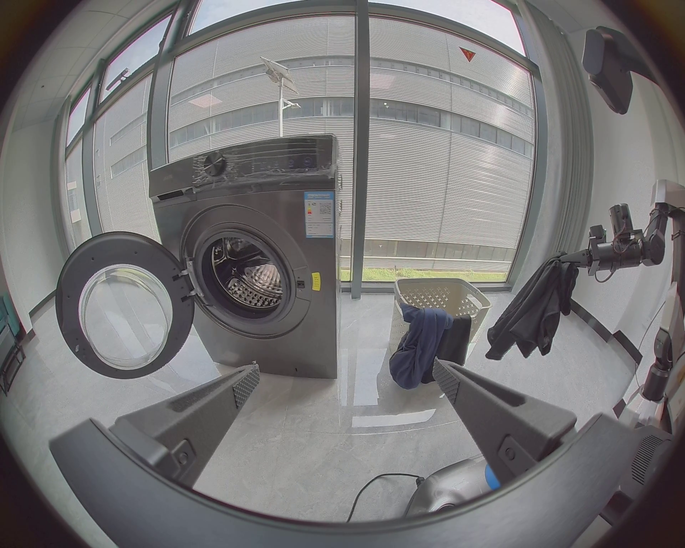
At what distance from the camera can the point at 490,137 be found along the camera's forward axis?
864mm

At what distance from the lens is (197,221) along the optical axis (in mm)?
428

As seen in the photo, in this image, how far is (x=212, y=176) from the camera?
362 mm

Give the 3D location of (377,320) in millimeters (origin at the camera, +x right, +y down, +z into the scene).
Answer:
(210, 276, 1074)

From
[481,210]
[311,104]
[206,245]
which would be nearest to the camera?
[206,245]

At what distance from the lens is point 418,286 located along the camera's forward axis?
2.651 feet

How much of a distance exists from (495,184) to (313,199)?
4.593 ft

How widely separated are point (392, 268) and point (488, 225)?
0.84 metres

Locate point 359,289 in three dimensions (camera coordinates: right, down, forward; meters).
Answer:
(0.117, 0.103, 1.241)

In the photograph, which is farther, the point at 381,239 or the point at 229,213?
the point at 381,239

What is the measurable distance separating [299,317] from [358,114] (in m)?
1.02

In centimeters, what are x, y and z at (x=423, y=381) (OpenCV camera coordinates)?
(33.5, 44.8, 66.1)

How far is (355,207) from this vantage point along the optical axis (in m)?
1.01

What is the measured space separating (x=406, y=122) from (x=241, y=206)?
1.09 m

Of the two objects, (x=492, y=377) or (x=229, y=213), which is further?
(x=492, y=377)

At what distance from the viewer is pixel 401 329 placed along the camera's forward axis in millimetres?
694

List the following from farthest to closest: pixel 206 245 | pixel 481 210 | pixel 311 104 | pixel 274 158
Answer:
pixel 481 210 > pixel 311 104 > pixel 206 245 > pixel 274 158

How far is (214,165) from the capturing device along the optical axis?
1.136ft

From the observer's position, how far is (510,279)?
1.34m

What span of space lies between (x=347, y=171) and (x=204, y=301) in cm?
97.6

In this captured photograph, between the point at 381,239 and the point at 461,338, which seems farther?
the point at 381,239

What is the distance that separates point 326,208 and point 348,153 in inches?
30.91

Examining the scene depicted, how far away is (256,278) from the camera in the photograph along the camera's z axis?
2.664ft
